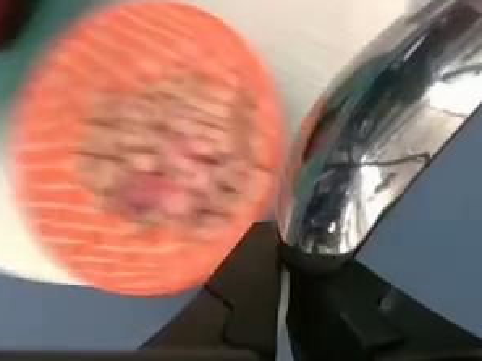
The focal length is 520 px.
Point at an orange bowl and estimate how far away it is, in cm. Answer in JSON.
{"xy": [146, 148], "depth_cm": 20.9}
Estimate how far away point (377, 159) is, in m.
0.078
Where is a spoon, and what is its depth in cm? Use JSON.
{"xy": [398, 114], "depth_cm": 7.8}
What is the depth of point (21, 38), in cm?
27.3
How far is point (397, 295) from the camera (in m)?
0.070
